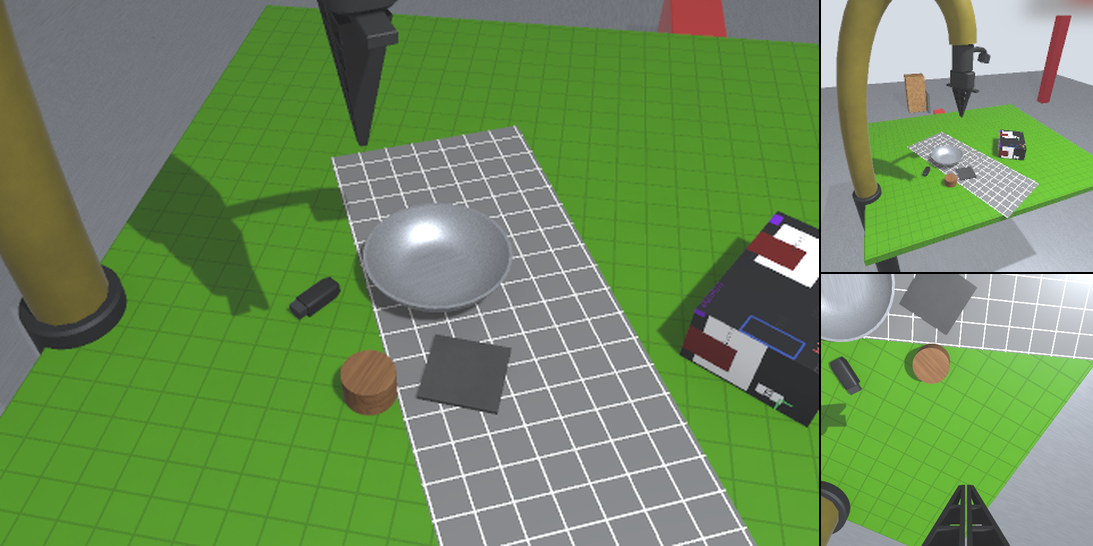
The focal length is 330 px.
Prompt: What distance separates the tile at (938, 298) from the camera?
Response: Depth: 15.4 inches.

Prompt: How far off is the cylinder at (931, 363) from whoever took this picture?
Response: Approximately 15.6 inches.

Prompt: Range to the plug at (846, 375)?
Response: Maybe 16.4 inches.

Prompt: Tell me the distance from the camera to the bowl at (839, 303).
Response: The bowl at (839, 303) sits about 15.5 inches away.

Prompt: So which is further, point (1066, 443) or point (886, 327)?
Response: Point (1066, 443) is deeper.

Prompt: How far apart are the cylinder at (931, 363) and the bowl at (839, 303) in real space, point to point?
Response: That's roughly 5.1 inches.

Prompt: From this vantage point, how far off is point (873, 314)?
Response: Looks like 15.3 inches.

